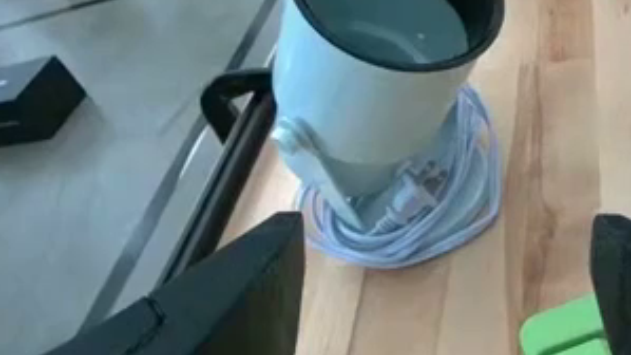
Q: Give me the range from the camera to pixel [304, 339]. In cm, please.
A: 42.4 cm
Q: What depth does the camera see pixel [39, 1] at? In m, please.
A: 3.990 m
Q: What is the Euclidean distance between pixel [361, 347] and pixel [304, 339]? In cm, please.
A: 4.0 cm
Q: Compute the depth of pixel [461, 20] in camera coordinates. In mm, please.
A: 388 mm
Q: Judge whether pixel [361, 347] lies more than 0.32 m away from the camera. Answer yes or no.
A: yes
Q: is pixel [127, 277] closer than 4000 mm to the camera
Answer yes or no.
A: yes
